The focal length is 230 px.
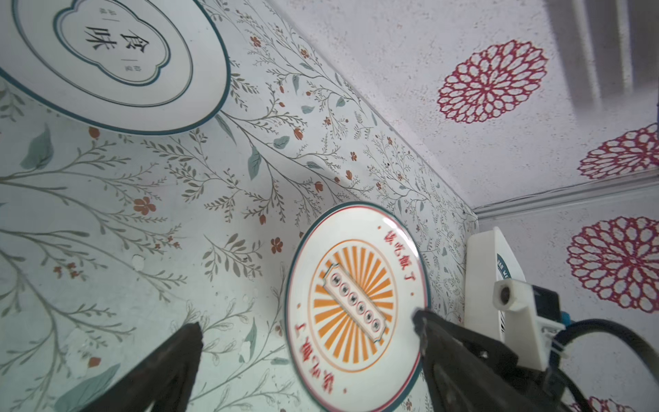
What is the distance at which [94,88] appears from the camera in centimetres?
17.9

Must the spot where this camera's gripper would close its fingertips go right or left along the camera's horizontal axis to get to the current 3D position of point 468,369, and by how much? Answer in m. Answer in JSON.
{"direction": "right", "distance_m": 0.044}

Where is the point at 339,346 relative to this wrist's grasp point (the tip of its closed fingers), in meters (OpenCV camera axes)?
(0.022, 0.064, 0.102)

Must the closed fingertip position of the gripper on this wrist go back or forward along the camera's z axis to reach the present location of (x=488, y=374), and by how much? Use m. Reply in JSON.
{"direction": "back", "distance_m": 0.033}

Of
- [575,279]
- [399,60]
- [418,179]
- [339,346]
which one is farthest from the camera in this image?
[575,279]

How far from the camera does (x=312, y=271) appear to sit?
7.47 inches

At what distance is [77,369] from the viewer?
144mm

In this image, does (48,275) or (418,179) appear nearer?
(48,275)

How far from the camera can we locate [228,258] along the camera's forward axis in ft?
0.71

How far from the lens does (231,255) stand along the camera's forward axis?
21.9 centimetres

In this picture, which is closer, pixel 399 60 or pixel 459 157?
pixel 399 60

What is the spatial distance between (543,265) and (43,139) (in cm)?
99.3

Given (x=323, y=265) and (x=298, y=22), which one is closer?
(x=323, y=265)

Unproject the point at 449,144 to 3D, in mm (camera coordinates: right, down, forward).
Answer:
(341, -140, 575)

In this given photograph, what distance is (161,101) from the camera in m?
0.21

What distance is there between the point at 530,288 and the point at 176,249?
0.35m

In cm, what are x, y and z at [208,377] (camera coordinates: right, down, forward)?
(-8.4, 13.1, 18.5)

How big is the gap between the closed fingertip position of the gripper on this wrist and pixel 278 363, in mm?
162

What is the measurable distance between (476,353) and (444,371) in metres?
0.23

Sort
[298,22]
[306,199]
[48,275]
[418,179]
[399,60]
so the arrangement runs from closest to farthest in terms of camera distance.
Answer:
[48,275] < [306,199] < [298,22] < [399,60] < [418,179]

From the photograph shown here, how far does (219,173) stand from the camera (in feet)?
0.76

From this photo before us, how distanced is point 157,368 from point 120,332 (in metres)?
0.13

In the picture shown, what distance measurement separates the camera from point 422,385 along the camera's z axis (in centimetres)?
36.3

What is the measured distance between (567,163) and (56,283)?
90.6cm

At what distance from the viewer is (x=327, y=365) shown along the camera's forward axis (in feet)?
0.61

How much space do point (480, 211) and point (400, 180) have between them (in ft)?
1.73

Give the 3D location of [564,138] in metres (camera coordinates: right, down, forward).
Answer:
(0.555, -0.135, 0.507)
